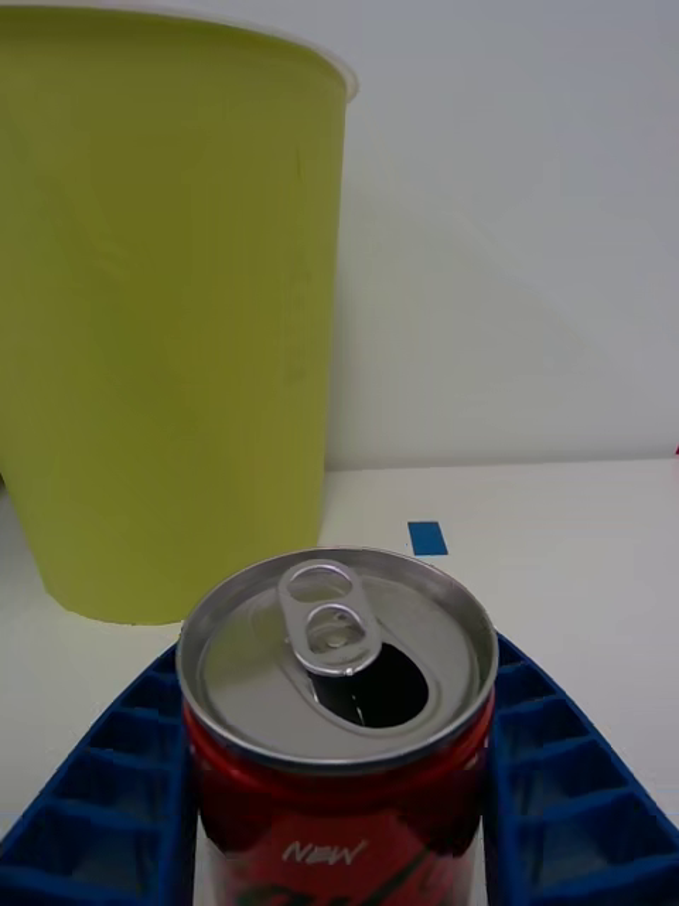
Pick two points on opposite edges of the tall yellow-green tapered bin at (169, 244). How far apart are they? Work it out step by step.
Actual span ~ 22.6 cm
Edges: (176, 19), (176, 619)
Apparent span = 619 - 19 = 600 px
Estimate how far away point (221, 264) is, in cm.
20.0
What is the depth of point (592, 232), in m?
0.362
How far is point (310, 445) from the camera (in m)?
0.272
